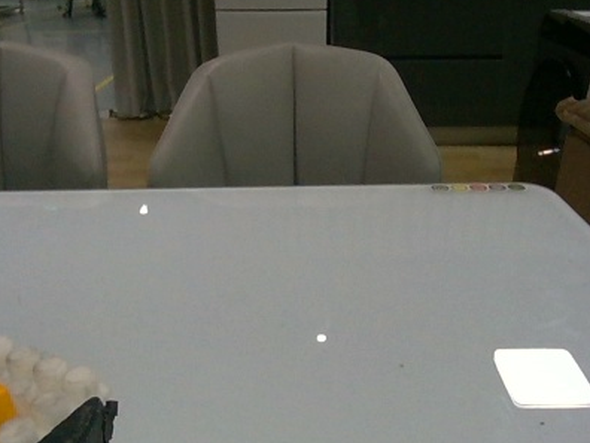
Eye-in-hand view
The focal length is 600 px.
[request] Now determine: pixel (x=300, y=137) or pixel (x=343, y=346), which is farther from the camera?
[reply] pixel (x=300, y=137)
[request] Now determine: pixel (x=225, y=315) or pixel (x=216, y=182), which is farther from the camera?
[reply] pixel (x=216, y=182)
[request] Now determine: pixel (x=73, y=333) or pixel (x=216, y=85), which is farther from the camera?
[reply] pixel (x=216, y=85)
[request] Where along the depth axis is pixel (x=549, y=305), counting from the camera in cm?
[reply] ~60.9 centimeters
